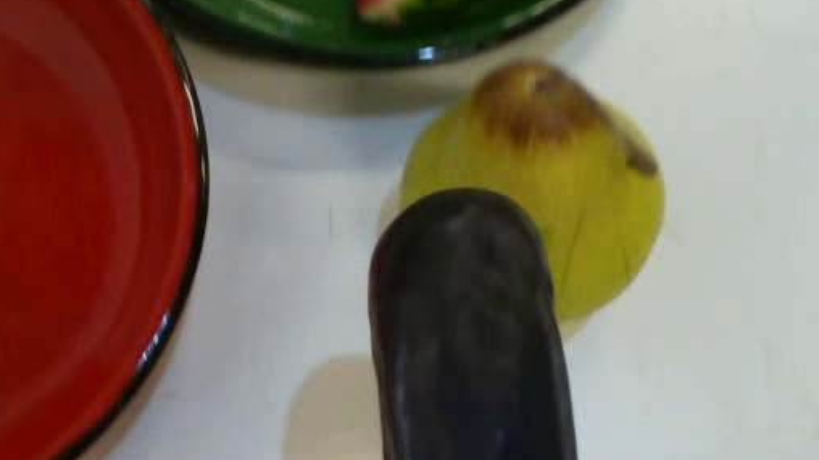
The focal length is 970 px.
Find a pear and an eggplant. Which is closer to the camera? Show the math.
Pear: pixel (594, 183), depth ≈ 26.8 cm
Eggplant: pixel (473, 443), depth ≈ 16.0 cm
Comparison: 16.0 < 26.8
Closer to the camera: eggplant
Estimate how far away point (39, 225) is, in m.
0.338
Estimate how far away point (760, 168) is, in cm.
34.3
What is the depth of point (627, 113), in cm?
35.0
